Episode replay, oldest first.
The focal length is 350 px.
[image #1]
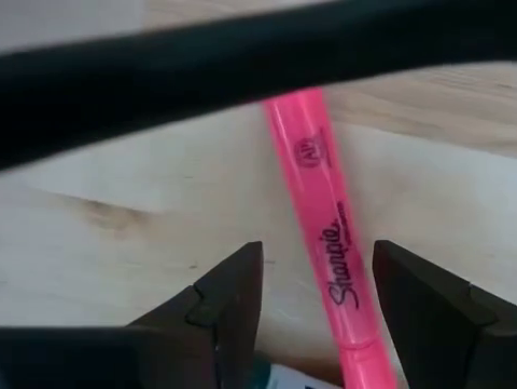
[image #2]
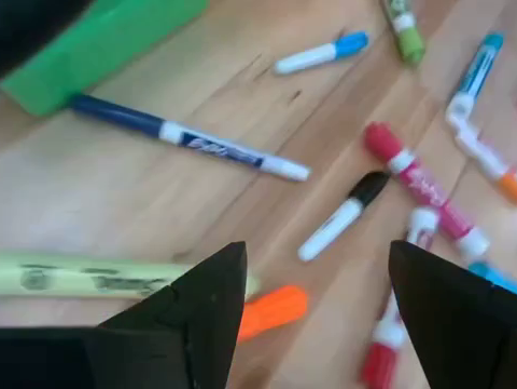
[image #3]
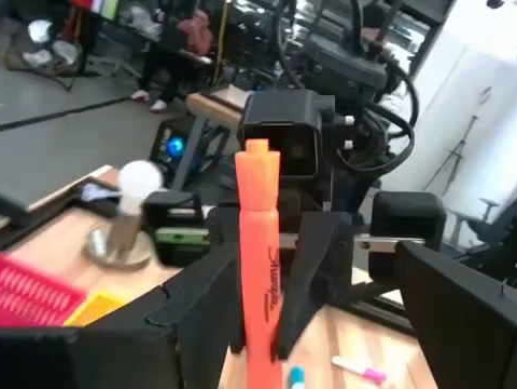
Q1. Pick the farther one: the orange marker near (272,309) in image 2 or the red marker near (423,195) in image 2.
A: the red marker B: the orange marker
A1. A

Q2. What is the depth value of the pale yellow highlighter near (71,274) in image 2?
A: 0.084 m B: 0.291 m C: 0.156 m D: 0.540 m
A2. C

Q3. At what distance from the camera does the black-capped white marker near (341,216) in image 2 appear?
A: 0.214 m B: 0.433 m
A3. A

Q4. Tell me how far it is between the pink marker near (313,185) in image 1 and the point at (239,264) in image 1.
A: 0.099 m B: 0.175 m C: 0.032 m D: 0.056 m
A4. C

